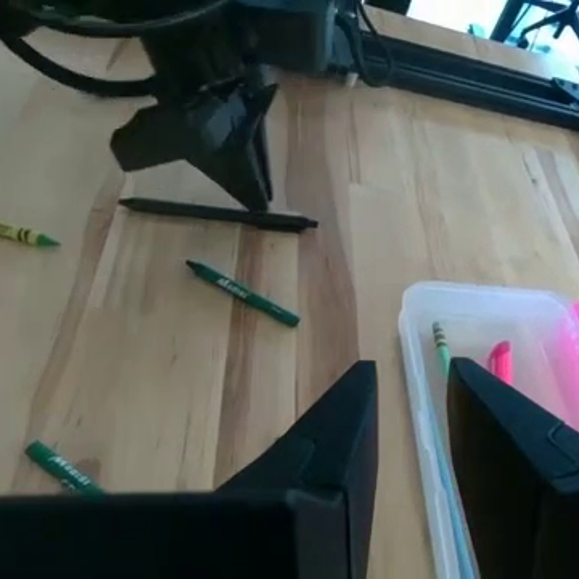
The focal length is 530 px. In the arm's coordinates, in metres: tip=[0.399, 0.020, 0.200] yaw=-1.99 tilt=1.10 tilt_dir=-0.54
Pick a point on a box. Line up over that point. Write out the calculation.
Box: at (488, 348)
Where the gripper would land: below the image
Error right in the image ≈ 0.135 m
Error up in the image ≈ 0.169 m
Image right, in the arm's axes = (cos(yaw), sin(yaw)) = (cos(-1.99), sin(-1.99)) = (-0.407, -0.913)
Image up, in the arm's axes = (-sin(yaw), cos(yaw)) = (0.913, -0.407)
Move = error right * image right + error up * image up = 0.135 * (-0.407, -0.913) + 0.169 * (0.913, -0.407) = (0.099, -0.192) m
New position = tip + move = (0.399, 0.020) + (0.099, -0.192) = (0.498, -0.172) m
Distance to move = sqrt(0.099^2 + (-0.192)^2) = 0.216 m
Lined up to begin with (within 0.02 m)? 0.216 >= 0.02, so no
